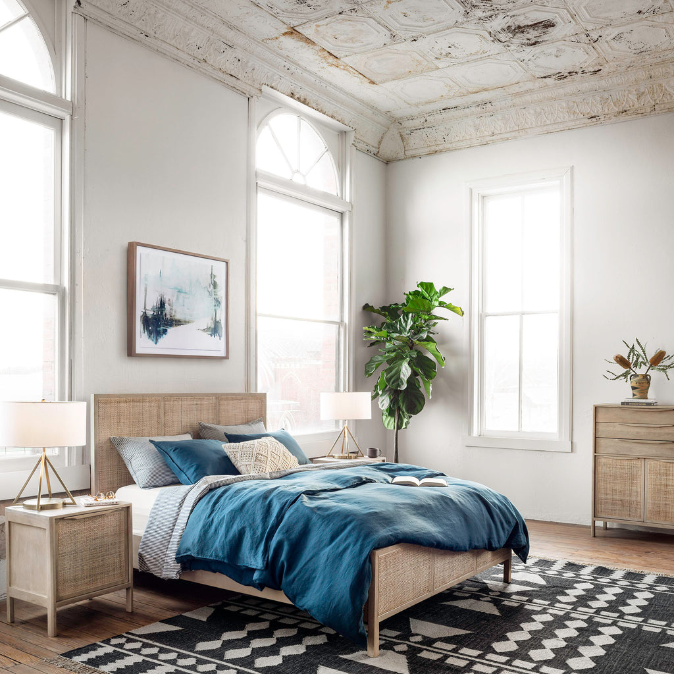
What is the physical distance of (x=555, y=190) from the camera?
6.96 metres

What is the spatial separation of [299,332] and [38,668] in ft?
12.9

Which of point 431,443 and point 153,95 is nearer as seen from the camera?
point 153,95

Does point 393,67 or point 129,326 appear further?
point 393,67

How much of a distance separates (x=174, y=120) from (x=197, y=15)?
76 centimetres

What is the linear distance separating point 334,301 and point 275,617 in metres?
3.73

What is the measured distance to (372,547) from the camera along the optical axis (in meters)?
3.35

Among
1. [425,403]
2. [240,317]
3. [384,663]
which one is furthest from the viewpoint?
[425,403]

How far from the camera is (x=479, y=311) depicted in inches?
286

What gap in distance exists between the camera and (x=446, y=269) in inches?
293

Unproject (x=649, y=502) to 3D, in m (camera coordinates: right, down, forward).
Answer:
(2.52, 1.33, 5.85)

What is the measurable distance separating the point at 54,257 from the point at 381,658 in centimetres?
304

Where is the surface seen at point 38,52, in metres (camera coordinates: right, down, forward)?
(-1.85, -1.76, 4.50)

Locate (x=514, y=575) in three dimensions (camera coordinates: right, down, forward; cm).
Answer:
(118, 158, 482)

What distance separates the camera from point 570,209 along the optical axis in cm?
675

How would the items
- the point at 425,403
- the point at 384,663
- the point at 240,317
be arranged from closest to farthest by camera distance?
the point at 384,663 → the point at 240,317 → the point at 425,403

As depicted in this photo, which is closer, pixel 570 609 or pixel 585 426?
pixel 570 609

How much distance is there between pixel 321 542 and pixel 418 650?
2.24 ft

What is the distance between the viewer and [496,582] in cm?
464

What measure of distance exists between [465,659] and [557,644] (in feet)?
1.69

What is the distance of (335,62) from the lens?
6195 mm

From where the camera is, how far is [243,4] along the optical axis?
17.0 ft

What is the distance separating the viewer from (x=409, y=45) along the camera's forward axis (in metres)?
5.81
